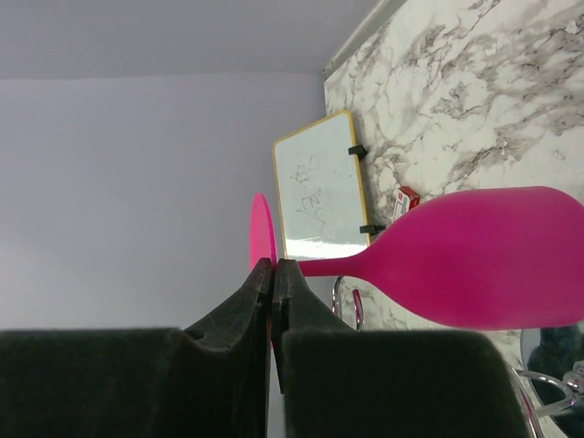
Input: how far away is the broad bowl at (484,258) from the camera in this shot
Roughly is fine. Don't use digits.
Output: one hundred sixty-five millimetres
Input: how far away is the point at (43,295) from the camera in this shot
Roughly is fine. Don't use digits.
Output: seven hundred seventy-two millimetres
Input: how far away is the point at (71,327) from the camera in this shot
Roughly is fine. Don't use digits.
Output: seven hundred eighty-five millimetres
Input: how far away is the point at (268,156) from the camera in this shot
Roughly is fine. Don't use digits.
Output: eight hundred seventy-three millimetres
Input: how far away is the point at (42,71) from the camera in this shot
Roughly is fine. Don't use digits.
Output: seven hundred twenty-four millimetres
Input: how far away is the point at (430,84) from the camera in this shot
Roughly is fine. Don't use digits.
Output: four hundred seventy-two millimetres
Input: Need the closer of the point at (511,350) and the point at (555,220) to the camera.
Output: the point at (555,220)
